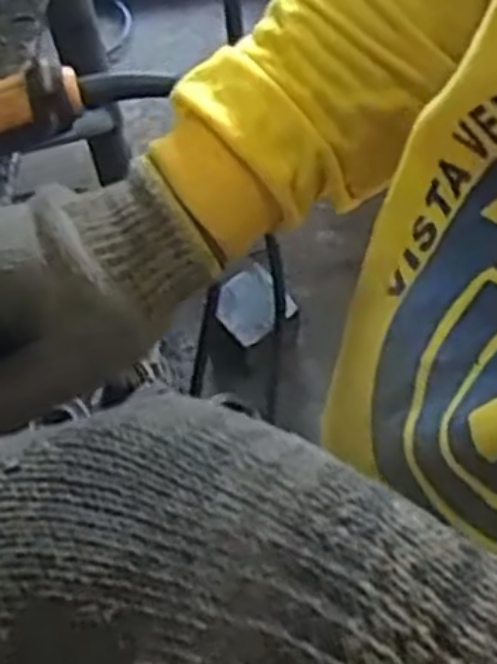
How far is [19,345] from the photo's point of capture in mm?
385

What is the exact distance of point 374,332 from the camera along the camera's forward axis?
0.352 m

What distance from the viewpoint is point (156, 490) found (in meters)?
0.193

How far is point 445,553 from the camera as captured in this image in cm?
19.1

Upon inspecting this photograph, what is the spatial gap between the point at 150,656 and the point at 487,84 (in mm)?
178

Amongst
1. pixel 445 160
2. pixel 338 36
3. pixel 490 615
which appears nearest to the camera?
pixel 490 615

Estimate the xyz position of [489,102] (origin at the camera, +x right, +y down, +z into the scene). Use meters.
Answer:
(0.070, -0.067, 0.277)

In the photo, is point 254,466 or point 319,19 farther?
point 319,19

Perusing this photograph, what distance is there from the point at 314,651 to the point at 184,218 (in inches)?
9.63

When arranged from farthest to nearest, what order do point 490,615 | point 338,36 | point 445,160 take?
point 338,36 → point 445,160 → point 490,615

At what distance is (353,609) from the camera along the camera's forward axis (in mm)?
178

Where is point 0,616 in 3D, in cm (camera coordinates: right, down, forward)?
(-4.6, 5.3, 18.4)

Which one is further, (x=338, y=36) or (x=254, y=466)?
(x=338, y=36)

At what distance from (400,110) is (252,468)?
0.244m

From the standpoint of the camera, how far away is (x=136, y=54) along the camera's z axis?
1.682m

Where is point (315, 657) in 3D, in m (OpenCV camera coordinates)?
(0.012, 0.058, 0.176)

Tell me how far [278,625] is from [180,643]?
0.018 meters

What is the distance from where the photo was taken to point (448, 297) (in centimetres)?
31.2

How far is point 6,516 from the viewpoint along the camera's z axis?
192 millimetres

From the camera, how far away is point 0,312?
376 millimetres

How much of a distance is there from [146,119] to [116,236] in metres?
1.245

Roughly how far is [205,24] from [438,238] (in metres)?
1.471

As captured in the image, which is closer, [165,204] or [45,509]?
[45,509]
